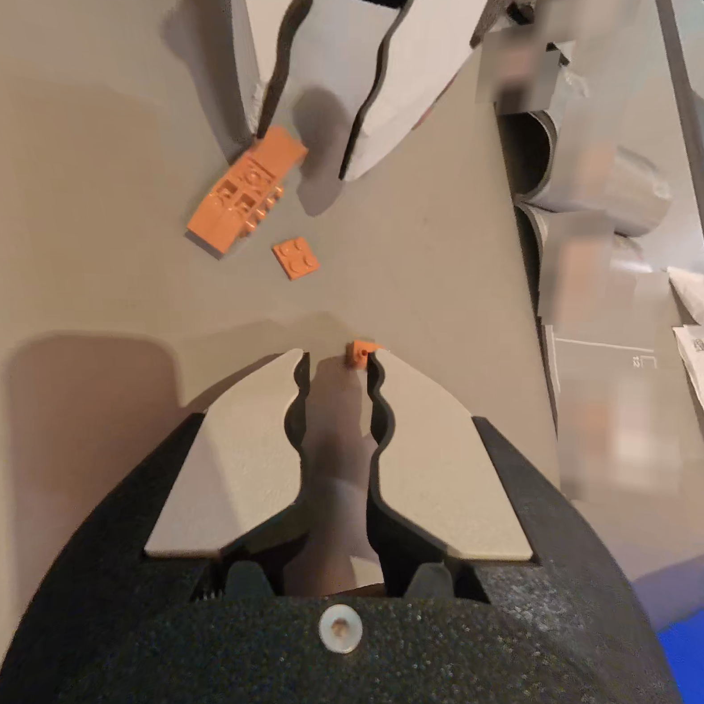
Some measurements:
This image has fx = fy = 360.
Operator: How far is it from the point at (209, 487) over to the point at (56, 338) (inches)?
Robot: 3.5 in
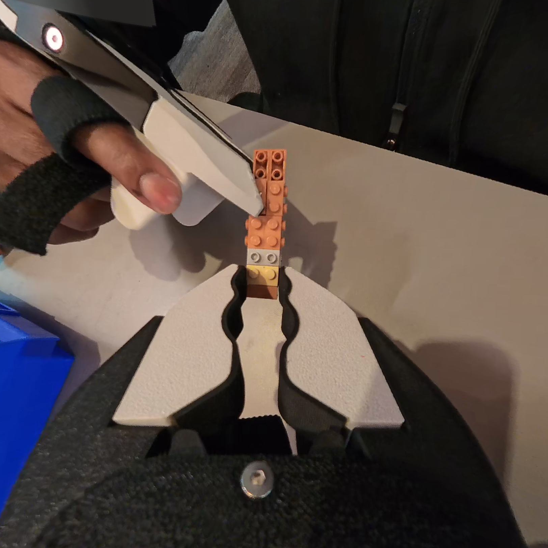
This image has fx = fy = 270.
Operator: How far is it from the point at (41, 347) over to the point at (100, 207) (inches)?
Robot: 5.6 in
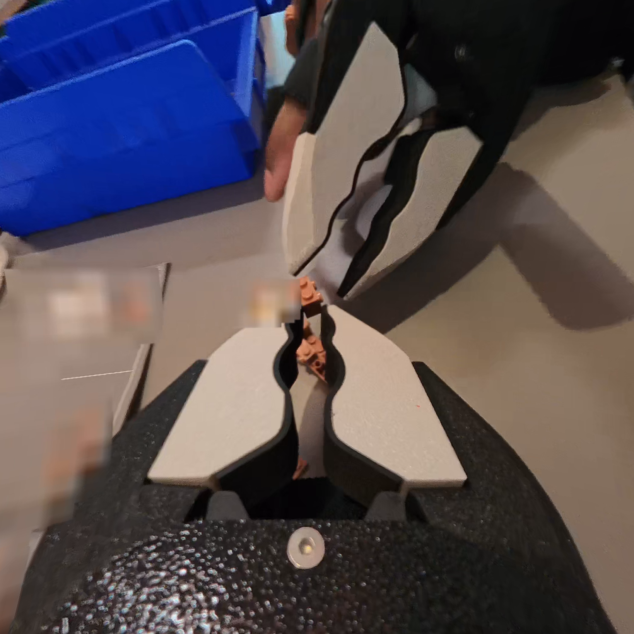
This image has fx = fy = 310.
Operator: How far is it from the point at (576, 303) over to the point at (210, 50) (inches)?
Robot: 16.7 in
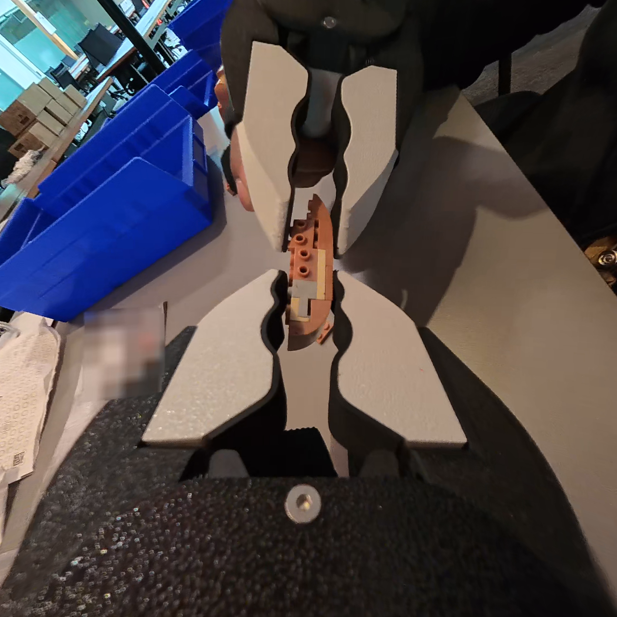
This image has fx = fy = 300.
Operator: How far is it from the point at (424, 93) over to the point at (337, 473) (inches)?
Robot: 13.0 in
